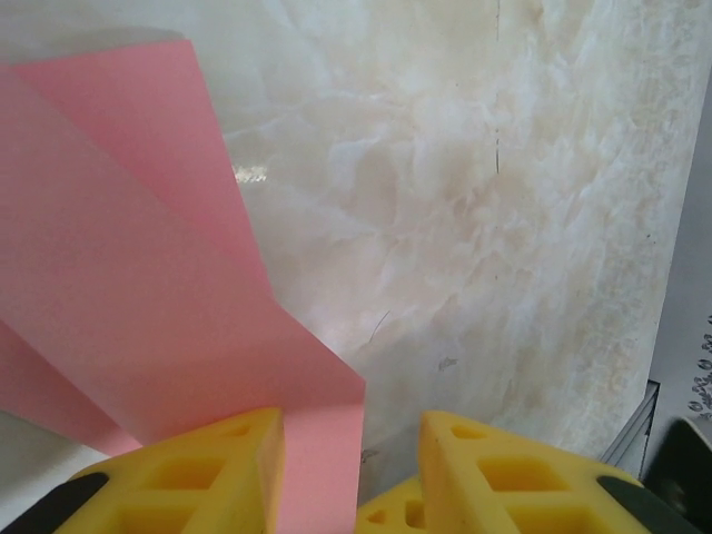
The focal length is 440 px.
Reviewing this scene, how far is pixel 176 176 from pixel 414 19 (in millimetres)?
91

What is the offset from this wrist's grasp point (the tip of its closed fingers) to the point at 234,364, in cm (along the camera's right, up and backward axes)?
(-2.4, 1.5, 0.6)

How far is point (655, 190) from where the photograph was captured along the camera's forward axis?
0.374 meters

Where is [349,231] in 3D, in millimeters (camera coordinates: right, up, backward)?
(0, 12, -134)

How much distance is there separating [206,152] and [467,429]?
0.079 metres

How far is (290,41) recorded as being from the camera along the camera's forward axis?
107 millimetres

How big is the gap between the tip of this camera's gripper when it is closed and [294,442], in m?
0.015

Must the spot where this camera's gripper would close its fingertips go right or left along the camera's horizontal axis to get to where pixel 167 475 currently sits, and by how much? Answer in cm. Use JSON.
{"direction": "left", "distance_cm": 3.0}

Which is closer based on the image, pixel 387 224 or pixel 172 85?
pixel 172 85

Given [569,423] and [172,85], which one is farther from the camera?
[569,423]

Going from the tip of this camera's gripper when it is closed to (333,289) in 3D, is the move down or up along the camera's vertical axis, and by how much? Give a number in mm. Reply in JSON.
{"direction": "up", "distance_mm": 28}

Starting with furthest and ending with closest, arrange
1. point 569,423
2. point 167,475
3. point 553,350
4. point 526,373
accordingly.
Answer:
1. point 569,423
2. point 553,350
3. point 526,373
4. point 167,475

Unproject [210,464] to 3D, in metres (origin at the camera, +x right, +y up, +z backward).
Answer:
(-0.022, -0.031, -0.071)

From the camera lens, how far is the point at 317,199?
12.3cm

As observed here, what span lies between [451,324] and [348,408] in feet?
0.308

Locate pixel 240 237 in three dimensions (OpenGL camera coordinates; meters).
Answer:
(-0.026, 0.008, -0.107)

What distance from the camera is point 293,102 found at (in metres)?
0.111

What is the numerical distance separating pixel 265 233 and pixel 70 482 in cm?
6.8

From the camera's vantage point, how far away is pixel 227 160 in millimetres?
101

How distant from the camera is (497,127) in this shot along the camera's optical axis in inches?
7.09

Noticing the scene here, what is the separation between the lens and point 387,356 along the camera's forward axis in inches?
6.28

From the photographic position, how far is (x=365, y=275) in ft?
0.468

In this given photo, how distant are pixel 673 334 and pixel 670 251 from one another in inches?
5.46

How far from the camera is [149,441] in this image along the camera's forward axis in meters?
0.086

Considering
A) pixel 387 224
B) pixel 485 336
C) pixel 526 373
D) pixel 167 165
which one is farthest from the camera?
pixel 526 373

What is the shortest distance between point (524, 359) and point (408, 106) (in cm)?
16.9

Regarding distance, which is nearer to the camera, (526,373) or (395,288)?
(395,288)
